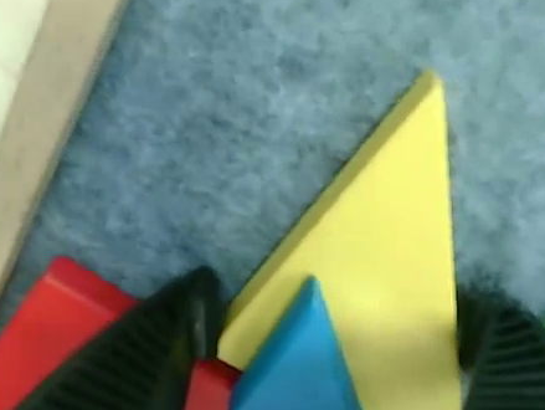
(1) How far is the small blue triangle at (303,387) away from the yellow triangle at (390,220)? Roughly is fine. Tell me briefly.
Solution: approx 36 millimeters
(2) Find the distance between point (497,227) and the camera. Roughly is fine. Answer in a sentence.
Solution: It's about 108 millimeters away.
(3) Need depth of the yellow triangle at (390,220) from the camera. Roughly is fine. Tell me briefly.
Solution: Somewhere near 98 millimeters.
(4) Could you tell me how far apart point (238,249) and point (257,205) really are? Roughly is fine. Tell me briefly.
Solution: Straight line: 11 millimeters.
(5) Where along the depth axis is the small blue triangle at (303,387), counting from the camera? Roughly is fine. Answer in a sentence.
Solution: Its depth is about 107 millimeters.
